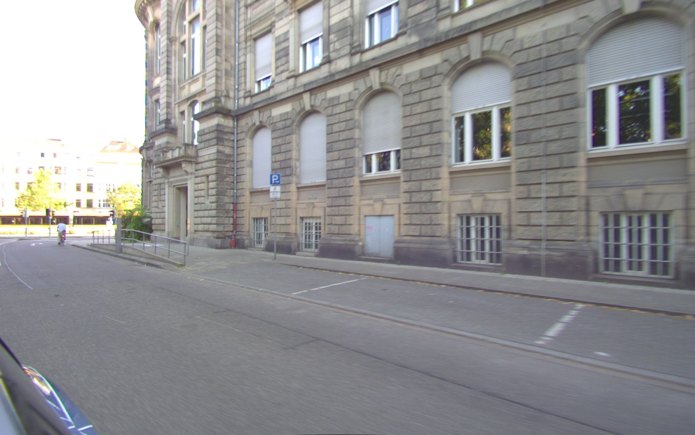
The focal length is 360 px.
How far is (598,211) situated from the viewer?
8427mm

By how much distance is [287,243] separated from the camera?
50.6 feet

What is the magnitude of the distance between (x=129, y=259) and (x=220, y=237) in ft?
12.9

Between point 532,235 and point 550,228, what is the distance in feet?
1.43

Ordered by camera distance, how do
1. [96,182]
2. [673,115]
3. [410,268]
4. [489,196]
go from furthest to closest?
[96,182], [673,115], [410,268], [489,196]

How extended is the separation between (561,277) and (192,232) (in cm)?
1670

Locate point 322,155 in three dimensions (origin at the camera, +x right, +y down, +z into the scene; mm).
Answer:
(-810, -2417, 14752)

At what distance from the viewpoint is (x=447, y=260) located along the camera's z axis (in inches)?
416

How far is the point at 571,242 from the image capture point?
8.70 m

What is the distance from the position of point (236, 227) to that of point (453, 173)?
37.6ft

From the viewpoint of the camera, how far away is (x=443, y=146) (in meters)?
10.9

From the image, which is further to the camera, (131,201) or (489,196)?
(131,201)

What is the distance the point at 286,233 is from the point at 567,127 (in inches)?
427

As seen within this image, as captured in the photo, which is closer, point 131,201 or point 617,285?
point 617,285

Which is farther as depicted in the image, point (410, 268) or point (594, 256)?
point (410, 268)

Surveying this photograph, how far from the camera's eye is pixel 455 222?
10733mm

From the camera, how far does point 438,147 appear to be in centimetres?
1095

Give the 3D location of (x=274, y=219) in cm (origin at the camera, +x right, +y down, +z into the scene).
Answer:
(-306, 13, 1625)

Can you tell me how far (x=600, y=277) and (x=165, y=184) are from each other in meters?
20.8

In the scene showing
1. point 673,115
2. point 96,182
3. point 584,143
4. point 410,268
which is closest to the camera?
point 584,143

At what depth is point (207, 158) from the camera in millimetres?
18172

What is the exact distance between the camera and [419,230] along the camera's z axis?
11.3 meters

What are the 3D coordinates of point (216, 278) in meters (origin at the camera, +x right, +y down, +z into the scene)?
(-3.68, 1.78, 10.57)
